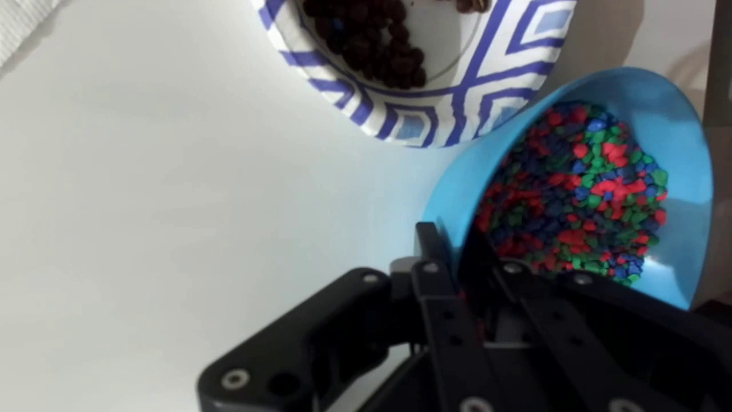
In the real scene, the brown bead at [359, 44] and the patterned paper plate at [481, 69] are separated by 5.5 centimeters, point to point.
